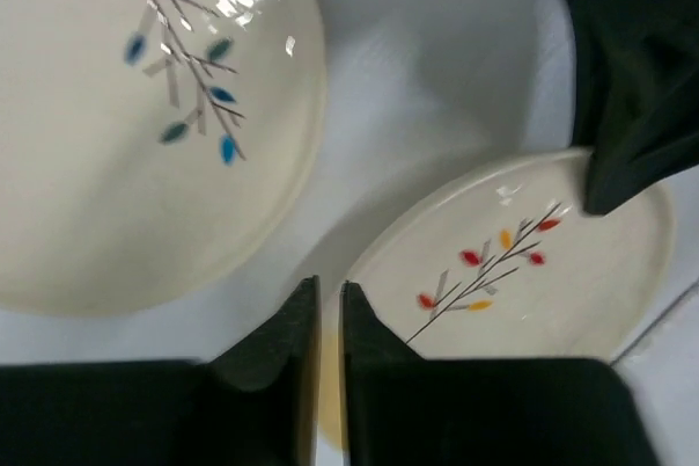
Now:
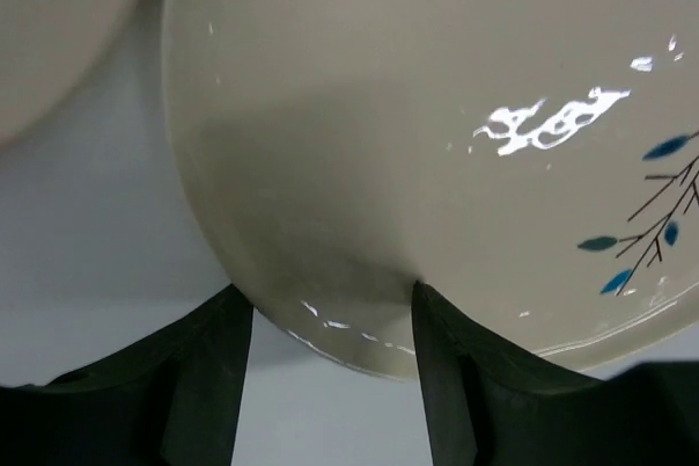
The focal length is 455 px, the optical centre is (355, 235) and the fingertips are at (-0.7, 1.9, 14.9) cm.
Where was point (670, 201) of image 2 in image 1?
[188, 75]
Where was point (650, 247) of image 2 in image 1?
[219, 112]
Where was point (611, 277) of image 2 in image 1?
[219, 148]
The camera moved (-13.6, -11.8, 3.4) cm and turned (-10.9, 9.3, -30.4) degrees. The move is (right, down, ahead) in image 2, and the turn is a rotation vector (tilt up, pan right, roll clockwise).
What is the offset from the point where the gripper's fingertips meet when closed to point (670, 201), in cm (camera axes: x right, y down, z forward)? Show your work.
Same point in image 1: (188, 75)
Lens distortion: small
Corrected for the turn = (188, 75) rotated by (10.9, -9.3, 30.4) degrees = (229, -139)
Parallax in x = 229 − 670 = -441 px
Pixels from centre = 229 − 355 = -126 px
Depth = (focal length × move right − pixels from centre × move ahead) ÷ parallax = (455 × (-13.6) − (-126) × 3.4) ÷ (-441) = (-6188 − (-428.4)) ÷ (-441) = -5759.6 ÷ (-441) = 13.1 cm
Right of the camera = (x − centre x) × depth ÷ focal length = (670 − 355) × 13.1 ÷ 455 = 9.1 cm
Down from the camera = (y − centre y) × depth ÷ focal length = (201 − 235) × 13.1 ÷ 455 = -1.0 cm
Offset = (right, down, depth) − fingertips = (9.1, -1.0, 13.1) − (-0.7, 1.9, 14.9) = (9.8, -2.9, -1.8) cm
Between the fingers? no
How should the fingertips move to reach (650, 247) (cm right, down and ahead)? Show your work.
Same point in image 1: (219, 112)
Lens distortion: small
Corrected for the turn = (219, 112) rotated by (10.9, -9.3, 30.4) degrees = (241, -76)
Parallax in x = 241 − 650 = -409 px
Pixels from centre = 241 − 355 = -114 px
Depth = (focal length × move right − pixels from centre × move ahead) ÷ parallax = (455 × (-13.6) − (-114) × 3.4) ÷ (-409) = (-6188 − (-387.6)) ÷ (-409) = -5800.4 ÷ (-409) = 14.2 cm
Right of the camera ≈ 9.4 cm
Down from the camera ≈ 0.4 cm
Offset = (right, down, depth) − fingertips = (9.4, 0.4, 14.2) − (-0.7, 1.9, 14.9) = (10.1, -1.5, -0.7) cm
Between the fingers? no
